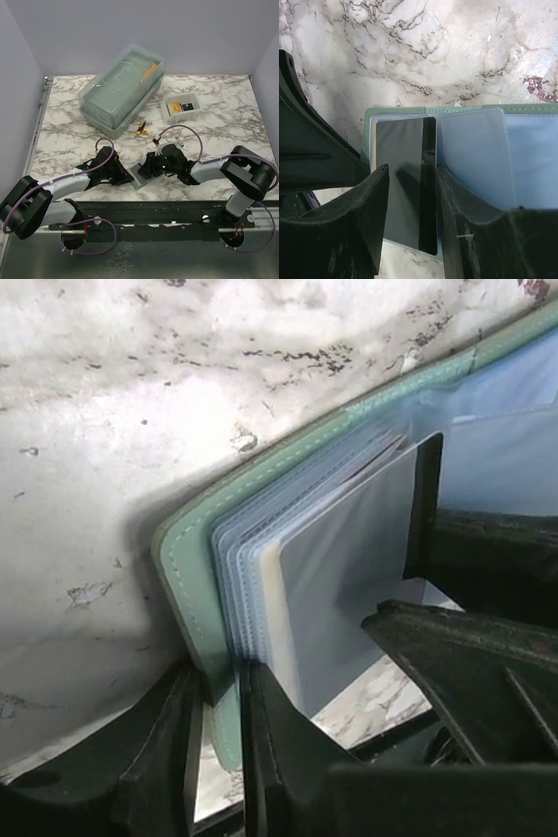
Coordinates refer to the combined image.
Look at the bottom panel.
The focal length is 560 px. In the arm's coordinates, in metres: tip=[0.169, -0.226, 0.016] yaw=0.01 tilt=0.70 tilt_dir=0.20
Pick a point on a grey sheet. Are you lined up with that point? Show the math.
Grey sheet: at (333, 590)
Where the gripper would land, going straight down: (220, 673)
Error right in the picture ≈ 0.031 m
Error up in the picture ≈ 0.018 m
Picture right, in the arm's axes = (cos(yaw), sin(yaw)) = (cos(0.01), sin(0.01)) = (1.000, 0.010)
Picture up, in the arm's axes = (-sin(yaw), cos(yaw)) = (-0.010, 1.000)
Move = error right · picture right + error up · picture up = 0.031 · (1.000, 0.010) + 0.018 · (-0.010, 1.000) = (0.031, 0.018) m
New position = tip + move = (0.169, -0.226) + (0.031, 0.018) = (0.200, -0.208) m
Distance to move = √(0.031² + 0.018²) = 0.036 m
Lined up (within 0.02 m)? 0.036 ≥ 0.02, so no
